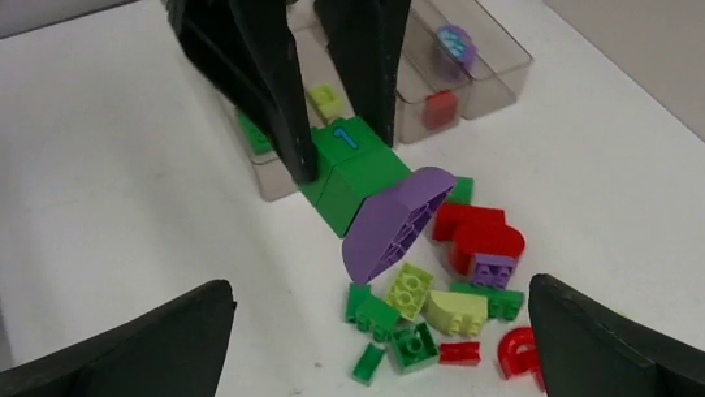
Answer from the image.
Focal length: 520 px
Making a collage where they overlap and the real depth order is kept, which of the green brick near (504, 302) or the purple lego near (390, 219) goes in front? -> The purple lego.
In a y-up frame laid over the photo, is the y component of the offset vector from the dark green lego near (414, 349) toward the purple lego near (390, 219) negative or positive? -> Positive.
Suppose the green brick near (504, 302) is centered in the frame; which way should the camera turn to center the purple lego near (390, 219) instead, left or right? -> Left.
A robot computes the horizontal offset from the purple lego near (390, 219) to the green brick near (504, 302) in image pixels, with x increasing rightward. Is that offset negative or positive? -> Positive.
